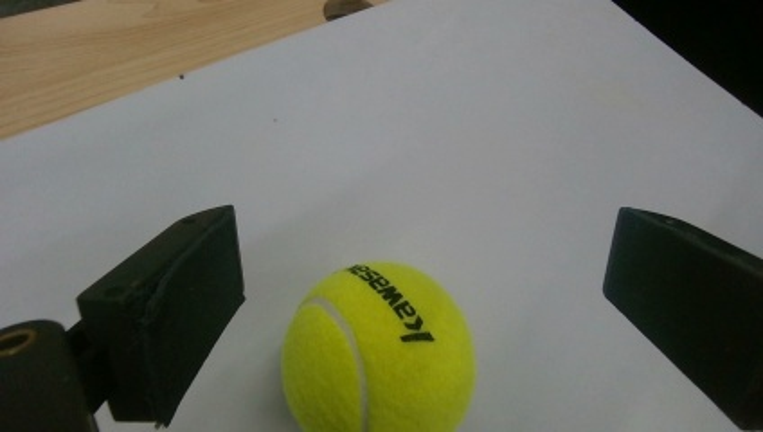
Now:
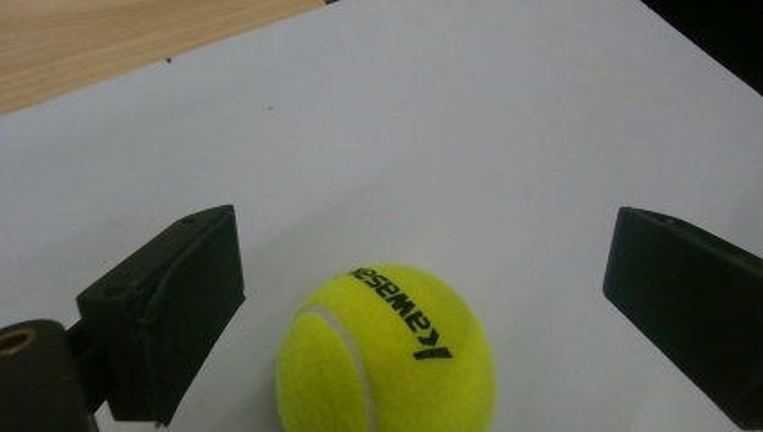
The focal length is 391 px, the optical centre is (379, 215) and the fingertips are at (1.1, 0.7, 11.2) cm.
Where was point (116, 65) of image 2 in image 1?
[132, 81]
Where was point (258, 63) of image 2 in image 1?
[262, 78]
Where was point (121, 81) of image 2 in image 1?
[138, 97]
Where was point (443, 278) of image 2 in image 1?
[434, 276]
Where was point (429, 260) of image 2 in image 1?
[421, 259]
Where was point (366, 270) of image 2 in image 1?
[360, 267]
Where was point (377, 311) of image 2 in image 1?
[370, 301]
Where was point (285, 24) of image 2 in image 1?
[287, 41]
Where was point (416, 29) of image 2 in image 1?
[411, 44]
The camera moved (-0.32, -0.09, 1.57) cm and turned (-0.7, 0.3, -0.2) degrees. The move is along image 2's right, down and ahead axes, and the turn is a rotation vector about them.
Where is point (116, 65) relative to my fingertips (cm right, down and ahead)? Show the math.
Same point in image 1: (132, 81)
Lens distortion: small
Corrected for the turn = (132, 81) rotated by (0.7, -0.3, 0.2) degrees = (129, 74)
Disparity in x = 129 - 116 = 13 px
Pixels from centre = 129 - 379 = -250 px
Depth = (focal length × move right - pixels from centre × move ahead) / disparity = (391 × (-0.32) - (-250) × 1.57) / 13 = (-125.12 - (-392.5)) / 13 = 267.38 / 13 = 20.6 cm
Right of the camera ≈ -14.1 cm
Down from the camera ≈ -7.9 cm
From the fingertips = (right, down, depth) - fingertips = (-14.1, -7.9, 20.6) - (1.1, 0.7, 11.2) = (-15.2, -8.6, 9.4) cm
Between the fingers? no
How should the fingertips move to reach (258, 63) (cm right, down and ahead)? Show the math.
Same point in image 1: (262, 78)
Lens distortion: small, but the point shifts too little to triangulate reliably
Depth by eye ≈ 21.0 cm
Right of the camera = (x - centre x) × depth / focal length = (258 - 379) × 21.0 / 391 = -6.5 cm
Down from the camera = (y - centre y) × depth / focal length = (63 - 215) × 21.0 / 391 = -8.2 cm
From the fingertips = (right, down, depth) - fingertips = (-6.5, -8.2, 21.0) - (1.1, 0.7, 11.2) = (-7.6, -8.9, 9.8) cm
Between the fingers? no
